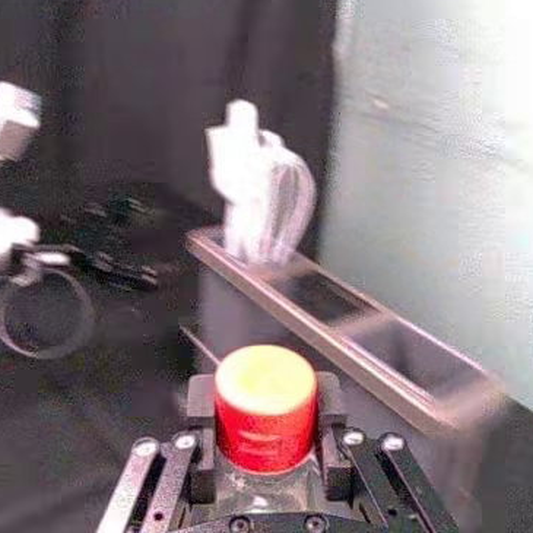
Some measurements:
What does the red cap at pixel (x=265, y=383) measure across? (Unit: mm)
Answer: 27 millimetres.
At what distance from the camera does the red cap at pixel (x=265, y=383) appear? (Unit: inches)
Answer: 6.3 inches.
